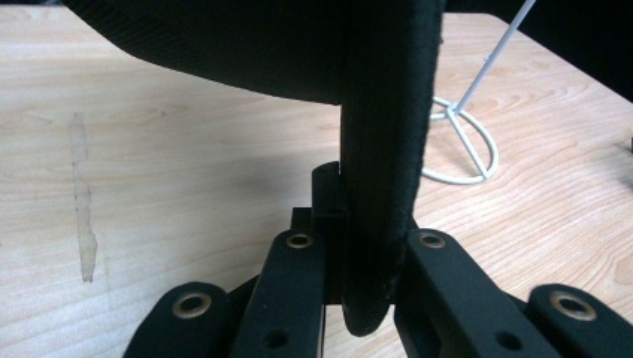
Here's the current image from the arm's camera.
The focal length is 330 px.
Input: Compare the depth of the spot at (423,282) and the spot at (253,273); which is closer to the camera?
Output: the spot at (423,282)
Input: Estimate the distance from the camera to the spot at (64,254). (in millimeters)
Output: 183 mm
Input: Straight-line distance, the spot at (253,273) to the spot at (423,282)? (in millimeters)
Output: 151 mm
Input: Length of the straight line joining the spot at (551,228) and the spot at (64,254)? (in millimeters)
Output: 360 mm
Input: Distance of the spot at (24,223) from the lens? (in millimeters)
Output: 190 mm
